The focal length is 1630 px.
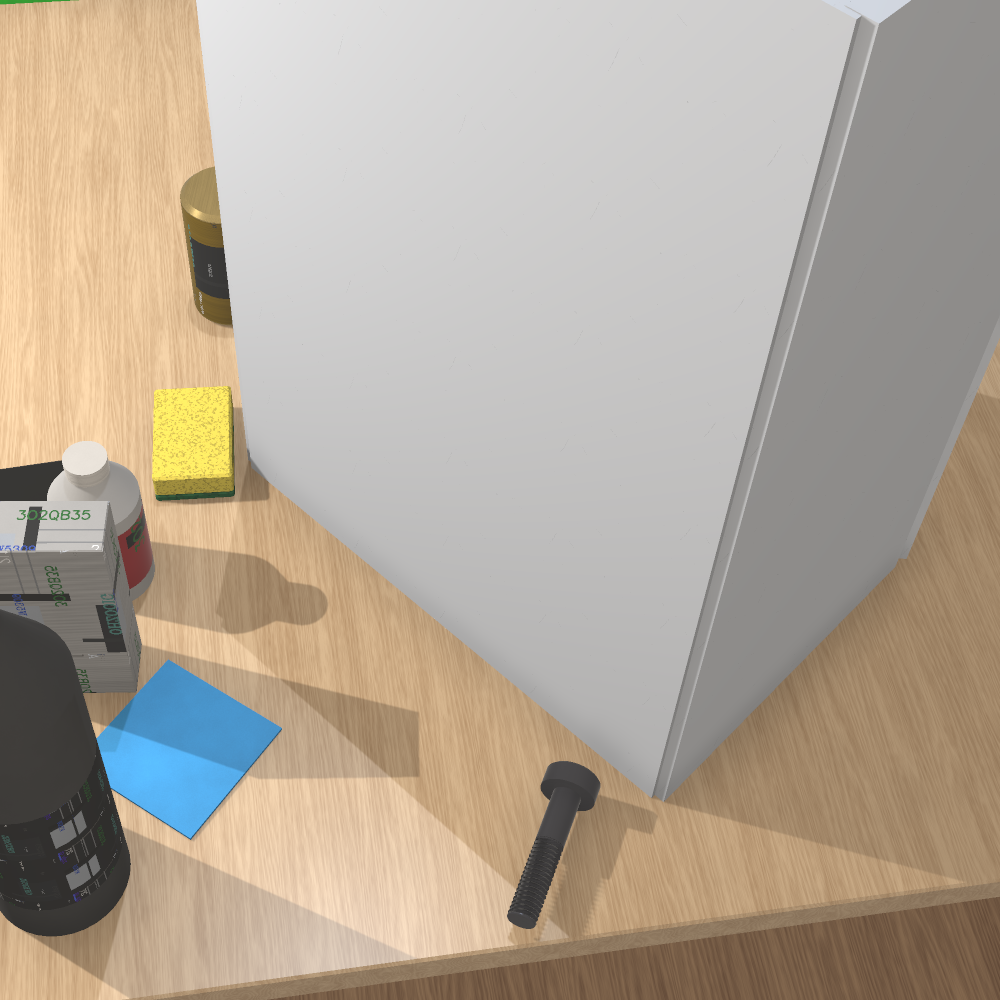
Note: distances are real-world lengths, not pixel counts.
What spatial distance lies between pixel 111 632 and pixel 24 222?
50.1 centimetres

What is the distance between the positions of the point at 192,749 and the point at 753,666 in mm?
383

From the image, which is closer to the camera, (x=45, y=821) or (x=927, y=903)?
(x=45, y=821)

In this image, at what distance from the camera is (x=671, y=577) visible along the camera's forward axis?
0.932 meters

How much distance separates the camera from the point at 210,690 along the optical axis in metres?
1.142

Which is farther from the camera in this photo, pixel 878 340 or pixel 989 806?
pixel 989 806

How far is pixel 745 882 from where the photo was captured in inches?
42.35

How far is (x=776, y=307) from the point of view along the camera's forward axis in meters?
0.739

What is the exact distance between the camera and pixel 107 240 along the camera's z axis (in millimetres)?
1414

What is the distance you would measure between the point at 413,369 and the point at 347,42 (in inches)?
8.63

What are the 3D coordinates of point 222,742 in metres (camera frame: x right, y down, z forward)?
(-0.190, 0.166, 1.117)

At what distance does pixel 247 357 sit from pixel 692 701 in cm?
40.4

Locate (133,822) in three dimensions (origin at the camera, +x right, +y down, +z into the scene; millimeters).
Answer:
(-242, 213, 1080)

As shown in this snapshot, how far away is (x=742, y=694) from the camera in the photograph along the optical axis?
110.0 cm

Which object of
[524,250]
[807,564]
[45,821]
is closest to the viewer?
[524,250]

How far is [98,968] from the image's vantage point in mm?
1018

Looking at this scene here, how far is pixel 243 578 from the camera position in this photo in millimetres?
1204

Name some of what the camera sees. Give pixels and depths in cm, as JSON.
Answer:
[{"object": "bolt", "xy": [552, 836], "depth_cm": 105.8}, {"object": "sponge", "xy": [193, 443], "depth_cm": 124.5}]
